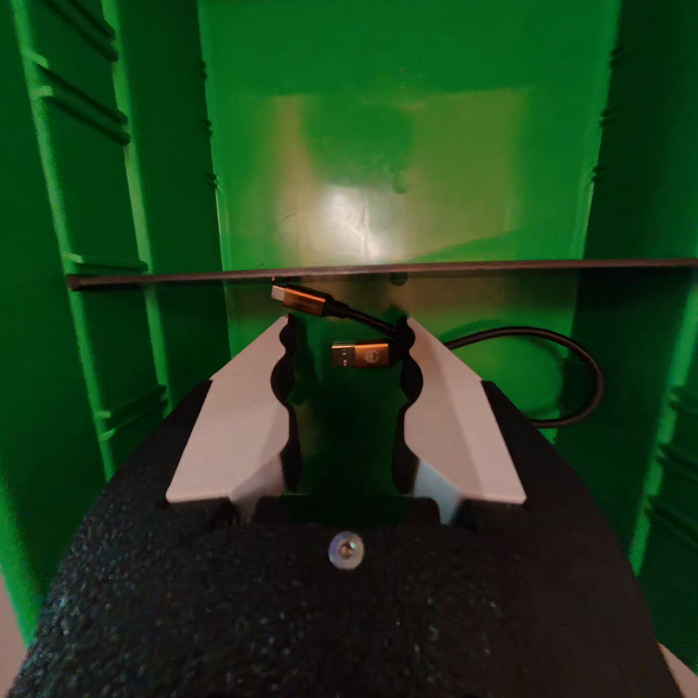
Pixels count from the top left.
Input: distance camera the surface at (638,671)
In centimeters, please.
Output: 4.1 centimeters
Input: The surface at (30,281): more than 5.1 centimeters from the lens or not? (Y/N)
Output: Y
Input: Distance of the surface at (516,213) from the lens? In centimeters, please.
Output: 14.5 centimeters
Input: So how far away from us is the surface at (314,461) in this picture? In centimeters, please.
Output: 17.6 centimeters
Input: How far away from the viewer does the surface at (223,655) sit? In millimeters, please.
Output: 39 millimeters
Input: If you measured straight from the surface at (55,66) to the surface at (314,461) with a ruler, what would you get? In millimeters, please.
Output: 181 millimeters
